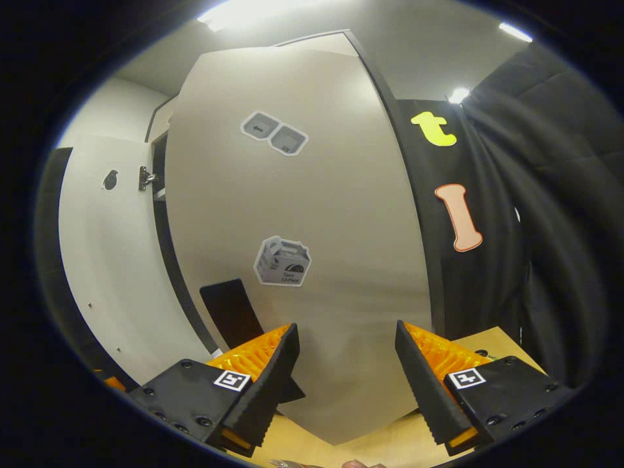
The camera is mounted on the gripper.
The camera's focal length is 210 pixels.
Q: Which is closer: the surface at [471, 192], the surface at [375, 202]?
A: surface at [375, 202]
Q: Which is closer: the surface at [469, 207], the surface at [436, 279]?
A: surface at [436, 279]
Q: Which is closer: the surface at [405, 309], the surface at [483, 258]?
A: surface at [405, 309]
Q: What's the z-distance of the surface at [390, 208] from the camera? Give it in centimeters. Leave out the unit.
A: 20.8
